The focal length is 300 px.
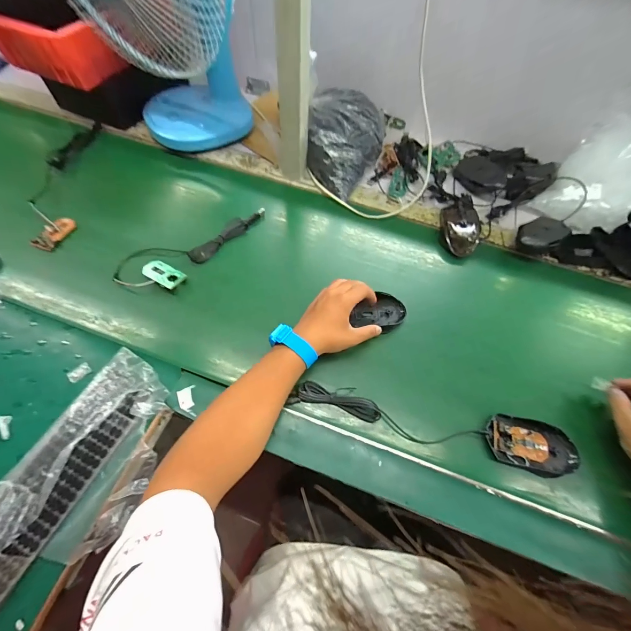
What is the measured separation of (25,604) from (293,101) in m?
0.701

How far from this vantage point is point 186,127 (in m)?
0.622

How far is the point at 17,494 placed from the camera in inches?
12.90

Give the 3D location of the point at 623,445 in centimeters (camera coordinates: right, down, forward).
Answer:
(39.0, 16.5, 38.3)

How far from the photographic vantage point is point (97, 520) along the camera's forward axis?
333mm

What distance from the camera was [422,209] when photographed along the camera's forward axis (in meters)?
0.590

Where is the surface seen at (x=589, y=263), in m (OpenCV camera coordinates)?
(0.503, -0.096, 0.557)

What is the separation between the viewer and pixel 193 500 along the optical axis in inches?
11.25

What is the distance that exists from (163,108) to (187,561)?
2.476 feet

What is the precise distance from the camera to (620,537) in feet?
1.185

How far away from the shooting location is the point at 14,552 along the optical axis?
31.2cm

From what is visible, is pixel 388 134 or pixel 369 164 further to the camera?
pixel 388 134

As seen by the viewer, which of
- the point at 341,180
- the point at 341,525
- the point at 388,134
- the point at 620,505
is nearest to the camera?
the point at 620,505

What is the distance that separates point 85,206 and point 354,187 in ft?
1.712

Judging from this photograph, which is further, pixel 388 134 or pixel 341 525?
pixel 388 134

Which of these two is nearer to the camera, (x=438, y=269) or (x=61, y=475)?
(x=61, y=475)

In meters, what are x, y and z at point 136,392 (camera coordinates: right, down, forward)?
(-0.233, 0.100, 0.394)

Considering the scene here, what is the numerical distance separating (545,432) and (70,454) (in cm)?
59.6

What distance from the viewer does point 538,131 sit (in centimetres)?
64.2

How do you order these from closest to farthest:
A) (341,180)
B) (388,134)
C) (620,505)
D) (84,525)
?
1. (84,525)
2. (620,505)
3. (341,180)
4. (388,134)

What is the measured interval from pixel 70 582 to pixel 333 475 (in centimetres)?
30.1

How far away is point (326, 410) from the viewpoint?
40.9 cm

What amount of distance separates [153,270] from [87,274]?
0.204 meters
